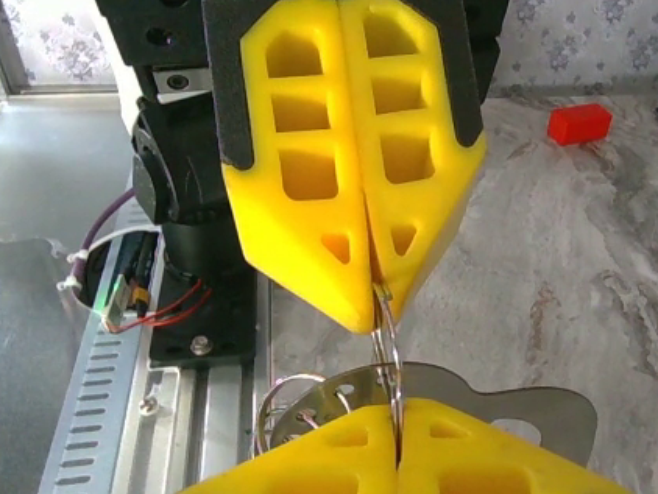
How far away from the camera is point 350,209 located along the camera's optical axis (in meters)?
0.111

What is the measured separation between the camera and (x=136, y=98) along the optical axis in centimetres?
39.1

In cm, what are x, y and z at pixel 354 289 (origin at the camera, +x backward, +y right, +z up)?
(-11.0, 0.5, -0.7)

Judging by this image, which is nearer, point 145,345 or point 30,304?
point 145,345

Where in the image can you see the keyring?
(392,352)

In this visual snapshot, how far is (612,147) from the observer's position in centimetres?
62.4

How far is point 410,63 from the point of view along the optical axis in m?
0.116

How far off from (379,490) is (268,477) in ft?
0.044

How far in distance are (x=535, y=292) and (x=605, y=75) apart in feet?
1.450

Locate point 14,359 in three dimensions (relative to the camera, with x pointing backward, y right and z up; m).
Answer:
(-0.437, -0.210, -0.075)

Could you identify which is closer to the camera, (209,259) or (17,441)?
(17,441)

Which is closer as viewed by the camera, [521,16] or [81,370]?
[81,370]

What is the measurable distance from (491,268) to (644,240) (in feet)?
0.490

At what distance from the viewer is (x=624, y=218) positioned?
1.763ft

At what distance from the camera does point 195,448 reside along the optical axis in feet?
1.264

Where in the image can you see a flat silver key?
(521, 404)

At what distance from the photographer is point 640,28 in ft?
2.357

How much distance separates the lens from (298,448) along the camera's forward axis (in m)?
0.079

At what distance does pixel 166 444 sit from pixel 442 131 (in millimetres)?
331
